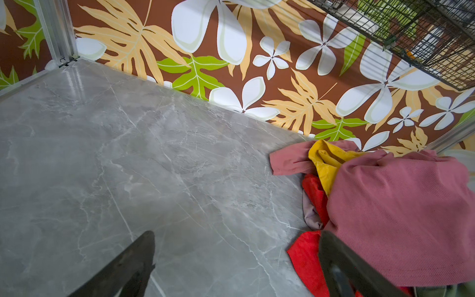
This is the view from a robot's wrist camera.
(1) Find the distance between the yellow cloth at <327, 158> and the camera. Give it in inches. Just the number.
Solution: 15.6
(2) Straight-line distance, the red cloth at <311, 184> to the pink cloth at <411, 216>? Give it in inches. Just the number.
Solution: 5.8
